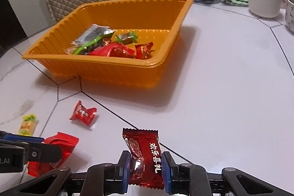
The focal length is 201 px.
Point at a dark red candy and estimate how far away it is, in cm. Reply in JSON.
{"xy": [145, 160], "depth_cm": 14.2}
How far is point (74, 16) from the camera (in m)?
0.401
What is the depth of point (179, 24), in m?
0.264
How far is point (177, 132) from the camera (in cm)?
23.5
